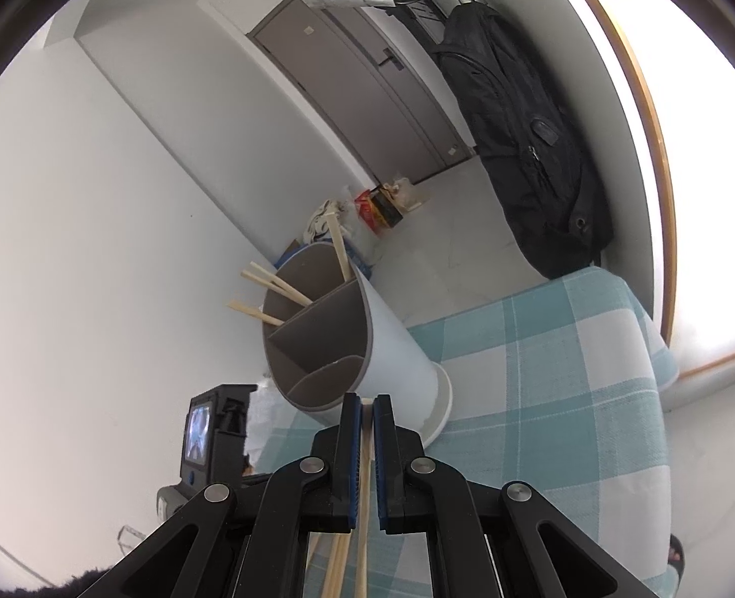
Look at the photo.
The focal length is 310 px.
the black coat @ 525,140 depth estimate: 0.316 metres
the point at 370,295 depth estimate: 0.220 metres
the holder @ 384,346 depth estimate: 0.212 metres
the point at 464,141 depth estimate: 2.143 metres
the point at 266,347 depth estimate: 0.261 metres
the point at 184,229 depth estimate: 1.135 metres
